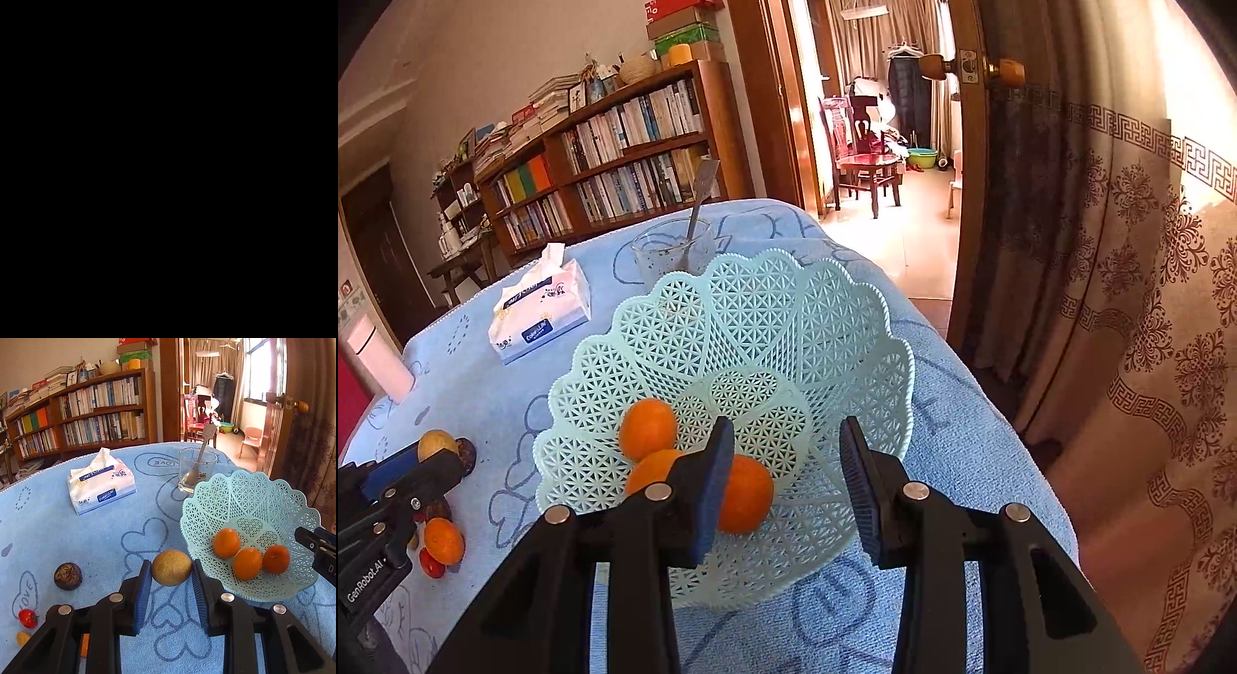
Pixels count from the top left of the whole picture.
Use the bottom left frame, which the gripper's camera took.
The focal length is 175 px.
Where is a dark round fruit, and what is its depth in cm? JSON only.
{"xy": [67, 576], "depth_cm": 18.7}
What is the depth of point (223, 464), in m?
0.41
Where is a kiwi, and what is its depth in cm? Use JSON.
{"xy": [172, 568], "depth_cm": 10.9}
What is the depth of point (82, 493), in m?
0.28
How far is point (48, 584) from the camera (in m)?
0.19
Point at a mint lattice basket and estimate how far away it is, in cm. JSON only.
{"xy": [251, 492], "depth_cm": 27.9}
